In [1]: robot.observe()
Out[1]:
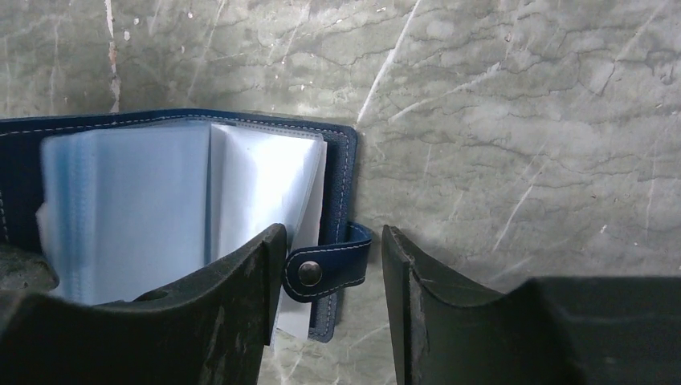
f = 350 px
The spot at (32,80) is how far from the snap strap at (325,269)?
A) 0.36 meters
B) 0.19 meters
B
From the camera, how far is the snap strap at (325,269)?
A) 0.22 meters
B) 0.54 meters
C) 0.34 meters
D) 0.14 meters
D
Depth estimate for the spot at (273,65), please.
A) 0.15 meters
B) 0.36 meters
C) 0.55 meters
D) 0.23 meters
A
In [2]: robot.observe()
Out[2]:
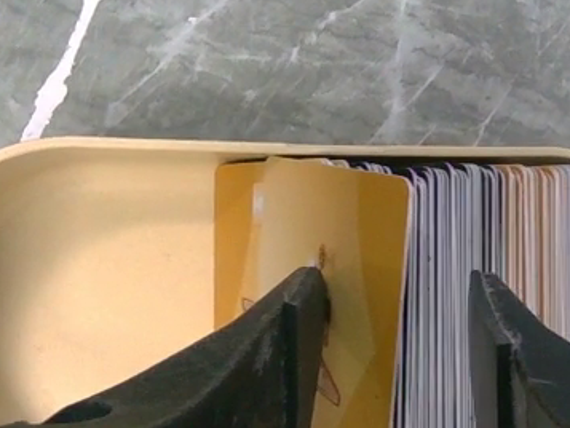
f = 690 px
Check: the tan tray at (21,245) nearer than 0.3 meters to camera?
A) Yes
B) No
A
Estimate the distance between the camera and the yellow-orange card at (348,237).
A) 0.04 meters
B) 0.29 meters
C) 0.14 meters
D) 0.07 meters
C
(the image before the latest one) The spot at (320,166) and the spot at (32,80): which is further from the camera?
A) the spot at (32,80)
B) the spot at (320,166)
A
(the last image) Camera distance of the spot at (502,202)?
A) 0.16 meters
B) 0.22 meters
A
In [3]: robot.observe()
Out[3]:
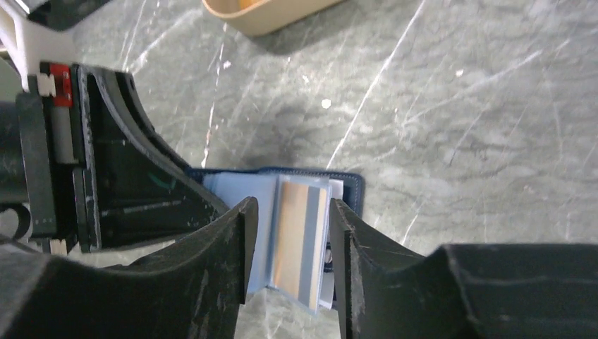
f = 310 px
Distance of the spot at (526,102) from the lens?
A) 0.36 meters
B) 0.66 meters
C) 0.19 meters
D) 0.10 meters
C
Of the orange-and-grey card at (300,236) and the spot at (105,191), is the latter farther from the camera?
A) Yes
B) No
B
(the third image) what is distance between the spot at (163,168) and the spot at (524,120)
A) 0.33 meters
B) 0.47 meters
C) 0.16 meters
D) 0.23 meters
D
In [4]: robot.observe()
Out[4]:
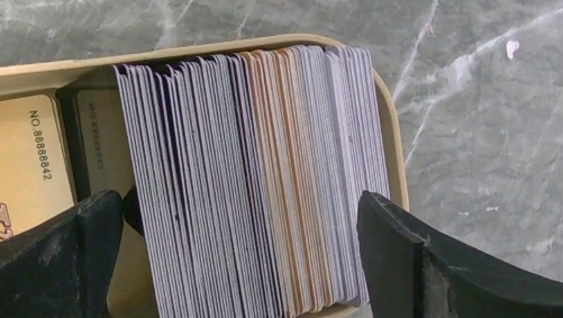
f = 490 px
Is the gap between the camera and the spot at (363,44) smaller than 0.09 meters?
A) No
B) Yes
A
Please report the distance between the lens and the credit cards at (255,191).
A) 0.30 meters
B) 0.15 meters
B
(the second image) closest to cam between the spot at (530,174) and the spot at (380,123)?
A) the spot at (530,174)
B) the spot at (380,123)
A
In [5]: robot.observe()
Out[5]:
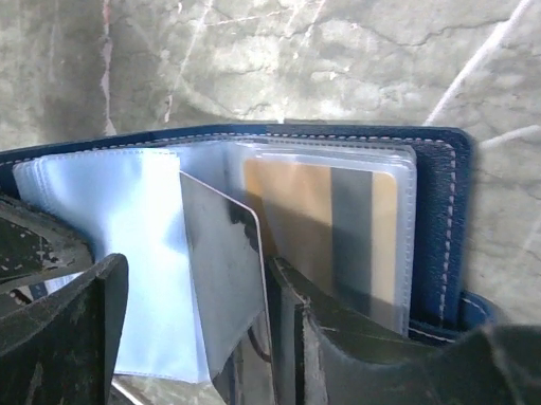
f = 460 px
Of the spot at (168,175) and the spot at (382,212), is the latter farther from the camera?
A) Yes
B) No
B
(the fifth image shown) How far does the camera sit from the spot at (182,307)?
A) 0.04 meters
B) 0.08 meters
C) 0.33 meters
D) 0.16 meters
D
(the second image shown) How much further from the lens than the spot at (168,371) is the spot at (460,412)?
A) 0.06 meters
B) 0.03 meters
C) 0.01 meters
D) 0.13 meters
A
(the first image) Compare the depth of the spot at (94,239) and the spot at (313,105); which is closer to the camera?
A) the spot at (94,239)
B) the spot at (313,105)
A
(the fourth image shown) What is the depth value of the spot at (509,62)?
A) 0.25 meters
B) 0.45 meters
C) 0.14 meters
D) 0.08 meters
A
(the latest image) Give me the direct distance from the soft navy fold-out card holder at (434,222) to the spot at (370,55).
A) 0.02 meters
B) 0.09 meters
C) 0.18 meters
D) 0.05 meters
D
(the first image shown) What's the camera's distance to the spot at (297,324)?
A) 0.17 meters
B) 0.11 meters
A
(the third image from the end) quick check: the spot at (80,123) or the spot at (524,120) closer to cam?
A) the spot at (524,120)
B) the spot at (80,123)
B
